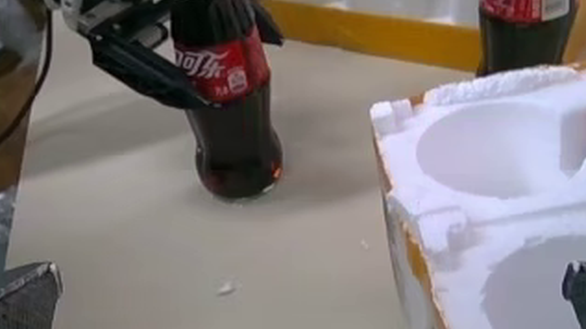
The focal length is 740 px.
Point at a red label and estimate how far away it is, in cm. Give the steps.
Position in the image: (231, 69)
Edges: (188, 75), (264, 60)
Size in the image = √((264 - 188)² + (75 - 60)²) = 77 px
Physical size ≈ 4.5 cm
Distance = focal length · physical size / size in the image = 740 · 4.5 / 77 = 43.2 cm
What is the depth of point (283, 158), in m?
0.499
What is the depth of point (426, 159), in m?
0.313
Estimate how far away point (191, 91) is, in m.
0.416
